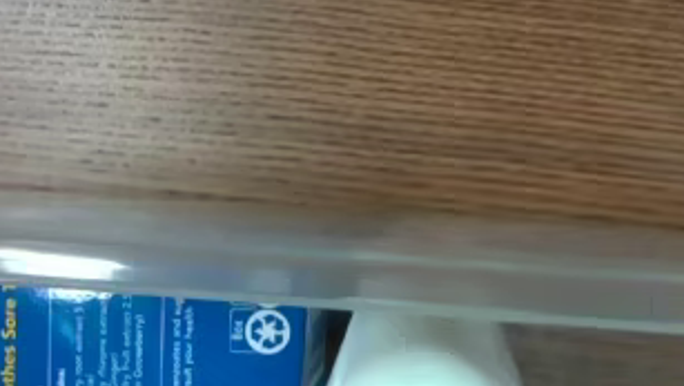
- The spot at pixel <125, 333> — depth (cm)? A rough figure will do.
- roughly 15 cm
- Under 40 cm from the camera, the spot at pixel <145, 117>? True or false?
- true
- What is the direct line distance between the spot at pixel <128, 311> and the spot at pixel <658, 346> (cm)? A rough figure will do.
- roughly 12 cm
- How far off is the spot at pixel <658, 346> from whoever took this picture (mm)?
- roughly 166 mm
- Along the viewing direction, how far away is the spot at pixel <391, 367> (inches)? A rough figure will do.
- roughly 3 in
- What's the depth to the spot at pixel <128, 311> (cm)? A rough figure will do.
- roughly 15 cm
